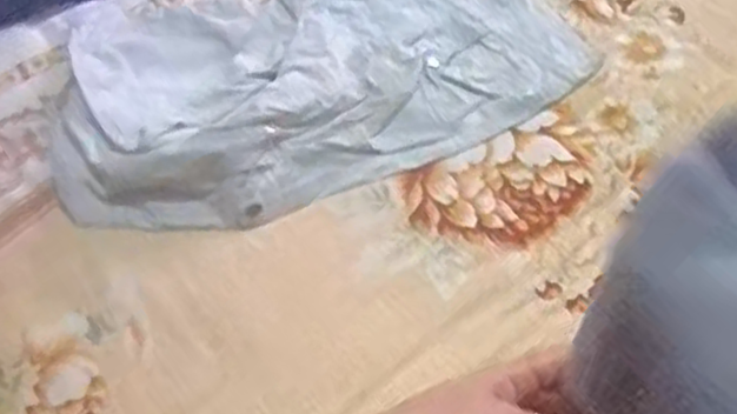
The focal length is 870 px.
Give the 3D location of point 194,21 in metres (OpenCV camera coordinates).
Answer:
(-0.173, -0.184, 0.849)

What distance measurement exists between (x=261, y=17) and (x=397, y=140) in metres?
0.198

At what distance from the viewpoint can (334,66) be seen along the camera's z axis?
0.769 meters

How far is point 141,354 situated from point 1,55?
1.203 ft

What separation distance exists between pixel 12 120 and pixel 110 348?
269mm

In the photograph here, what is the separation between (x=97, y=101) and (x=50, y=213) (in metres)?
0.127

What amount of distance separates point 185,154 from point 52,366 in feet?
0.606

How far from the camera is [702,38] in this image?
0.804 metres

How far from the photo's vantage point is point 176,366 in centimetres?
60.4

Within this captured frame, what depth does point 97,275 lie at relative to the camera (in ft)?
2.153

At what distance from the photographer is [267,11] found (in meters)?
0.834

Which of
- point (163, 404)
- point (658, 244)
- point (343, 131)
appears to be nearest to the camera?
point (658, 244)

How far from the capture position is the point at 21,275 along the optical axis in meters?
0.660

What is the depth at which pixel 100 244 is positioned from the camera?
0.678 metres

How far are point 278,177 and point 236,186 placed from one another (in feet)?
0.120

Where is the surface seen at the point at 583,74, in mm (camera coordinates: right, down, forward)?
(194, -120, 789)

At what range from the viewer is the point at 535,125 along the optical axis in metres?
0.755

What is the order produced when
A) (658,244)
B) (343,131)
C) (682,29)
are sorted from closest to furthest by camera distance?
(658,244) → (343,131) → (682,29)

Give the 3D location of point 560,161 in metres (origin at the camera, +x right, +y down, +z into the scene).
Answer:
(0.161, -0.038, 0.731)

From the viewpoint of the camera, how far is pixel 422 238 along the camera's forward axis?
27.16 inches

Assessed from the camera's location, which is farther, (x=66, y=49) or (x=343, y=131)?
(x=66, y=49)

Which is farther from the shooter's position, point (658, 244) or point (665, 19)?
point (665, 19)

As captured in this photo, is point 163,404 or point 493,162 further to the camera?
point 493,162
